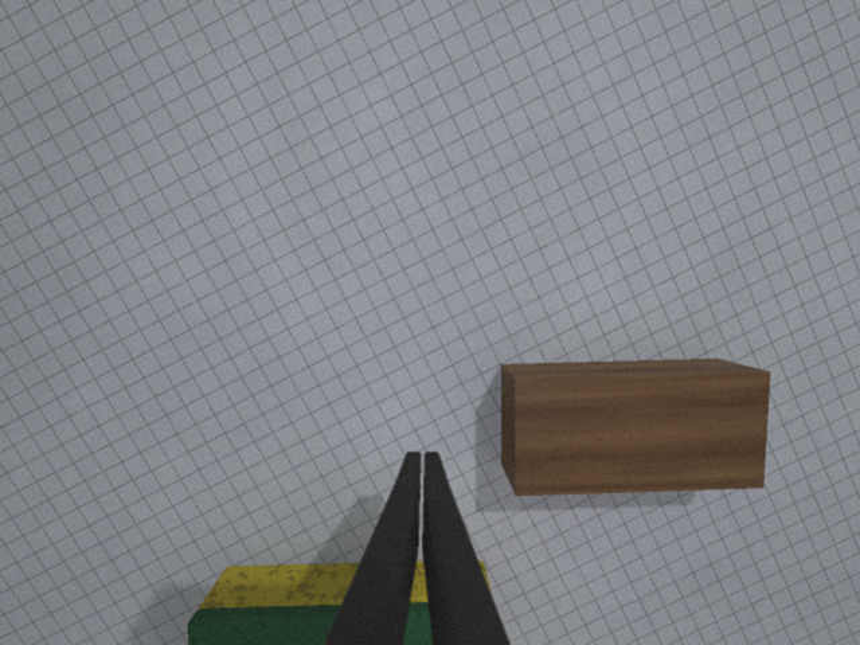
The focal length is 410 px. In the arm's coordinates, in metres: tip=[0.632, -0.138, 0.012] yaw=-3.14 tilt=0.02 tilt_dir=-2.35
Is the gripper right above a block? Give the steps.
Block: pixel (633, 426)
Where the gripper would land: (421, 425)
Error right in the image ≈ 0.073 m
Error up in the image ≈ 0.011 m
Image right, in the arm's axes = (cos(yaw), sin(yaw)) = (cos(-3.14), sin(-3.14)) = (-1.000, -0.002)
Image up, in the arm's axes = (-sin(yaw), cos(yaw)) = (0.002, -1.000)
Move = error right × image right + error up × image up = 0.073 × (-1.000, -0.002) + 0.011 × (0.002, -1.000) = (-0.073, -0.011) m
New position = tip + move = (0.632, -0.138) + (-0.073, -0.011) = (0.559, -0.149) m
Distance to move = √((-0.073)² + (-0.011)²) = 0.074 m
Lined up (within 0.02 m)? 0.074 ≥ 0.02, so no
